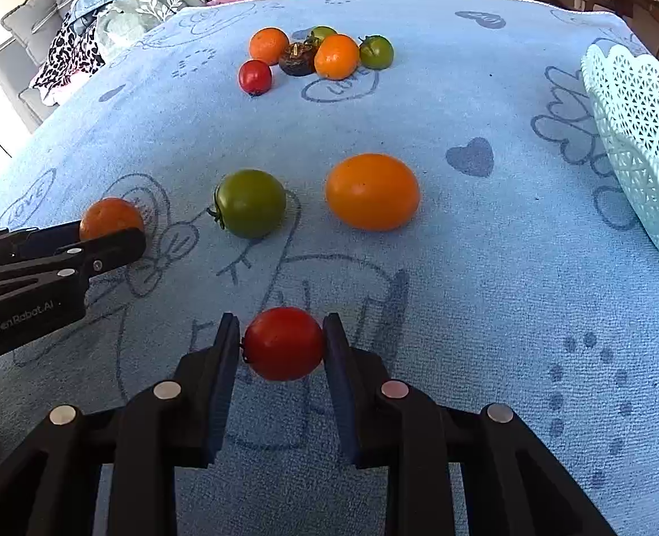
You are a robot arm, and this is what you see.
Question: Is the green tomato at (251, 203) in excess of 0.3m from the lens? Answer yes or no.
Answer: No

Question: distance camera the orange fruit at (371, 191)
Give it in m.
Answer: 0.154m

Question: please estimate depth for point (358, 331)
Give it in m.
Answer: 0.149m

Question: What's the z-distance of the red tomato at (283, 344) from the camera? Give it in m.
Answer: 0.111m

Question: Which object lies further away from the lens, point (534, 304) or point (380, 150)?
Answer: Point (380, 150)

